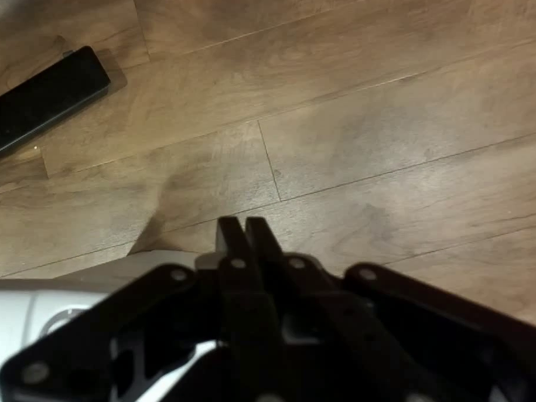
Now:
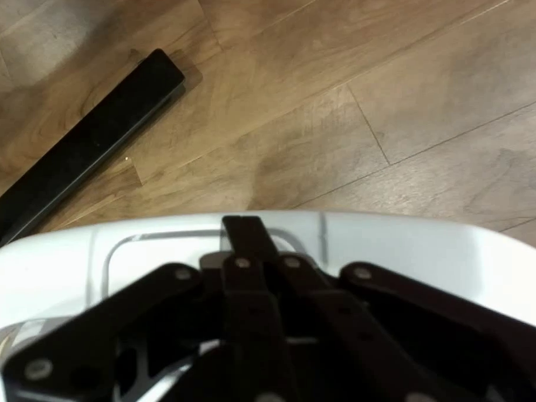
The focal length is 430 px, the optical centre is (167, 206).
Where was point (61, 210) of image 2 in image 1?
out of view
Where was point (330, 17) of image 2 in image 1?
[253, 56]
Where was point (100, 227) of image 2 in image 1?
[39, 292]
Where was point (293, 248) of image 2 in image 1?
hidden
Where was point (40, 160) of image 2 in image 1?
out of view
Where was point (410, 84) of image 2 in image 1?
[308, 133]
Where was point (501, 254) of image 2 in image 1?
hidden
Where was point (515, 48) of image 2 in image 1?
[391, 122]
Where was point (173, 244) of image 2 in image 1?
hidden
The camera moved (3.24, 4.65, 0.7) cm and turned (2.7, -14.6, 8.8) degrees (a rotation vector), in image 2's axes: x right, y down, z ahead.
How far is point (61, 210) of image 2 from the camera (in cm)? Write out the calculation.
Match in image 1: out of view, so can't triangulate
Estimated depth ≈ 89.2 cm
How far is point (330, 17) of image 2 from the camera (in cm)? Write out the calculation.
Match in image 1: (253, 56)
Lens distortion: small
Corrected for the turn = (253, 56) rotated by (-2.7, 14.6, -8.8) degrees = (348, 46)
Shift in y = 46 - 17 = 29 px
Pixels from centre = 46 - 206 = -160 px
Depth = (focal length × move down - pixels from centre × move ahead) / shift = (430 × 4.65 - (-160) × 0.7) / 29 = (1999.5 - (-112)) / 29 = 2111.5 / 29 = 72.8 cm
